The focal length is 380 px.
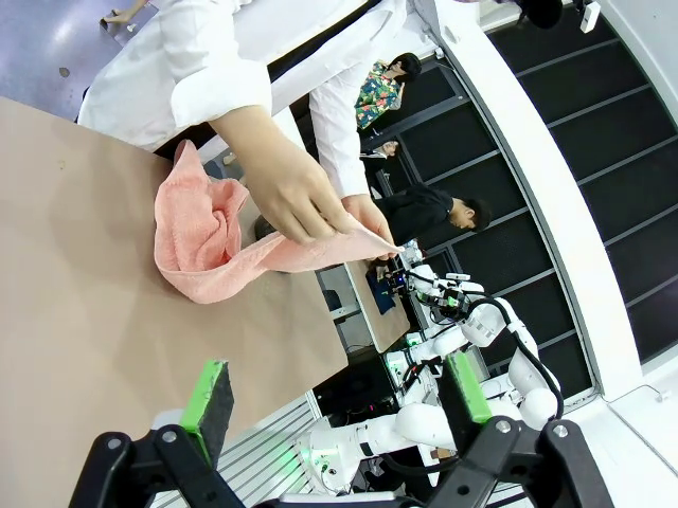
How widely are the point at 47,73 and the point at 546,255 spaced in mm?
5084

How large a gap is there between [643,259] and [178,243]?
4.869 metres

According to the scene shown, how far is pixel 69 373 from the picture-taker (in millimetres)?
387

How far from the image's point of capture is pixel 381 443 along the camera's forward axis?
38.89 inches

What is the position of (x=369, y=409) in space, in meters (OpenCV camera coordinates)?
(0.187, 0.884, 2.156)

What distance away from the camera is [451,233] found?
15.463 feet

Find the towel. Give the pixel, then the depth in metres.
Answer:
[201, 238], 0.735 metres

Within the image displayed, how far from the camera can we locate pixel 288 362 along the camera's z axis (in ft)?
3.008

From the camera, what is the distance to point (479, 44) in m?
4.364

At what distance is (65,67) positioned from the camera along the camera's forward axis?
1.542m

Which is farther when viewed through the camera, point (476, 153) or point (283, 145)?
point (476, 153)

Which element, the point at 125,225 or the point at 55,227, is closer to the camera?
the point at 55,227

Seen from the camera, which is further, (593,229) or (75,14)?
(593,229)

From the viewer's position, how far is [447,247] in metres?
4.714

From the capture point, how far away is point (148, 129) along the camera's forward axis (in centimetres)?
68.2

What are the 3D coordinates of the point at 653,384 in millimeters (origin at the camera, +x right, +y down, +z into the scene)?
(3618, 1435, 3168)

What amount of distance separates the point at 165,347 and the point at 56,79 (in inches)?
72.59

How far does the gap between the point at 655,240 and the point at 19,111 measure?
208.26 inches
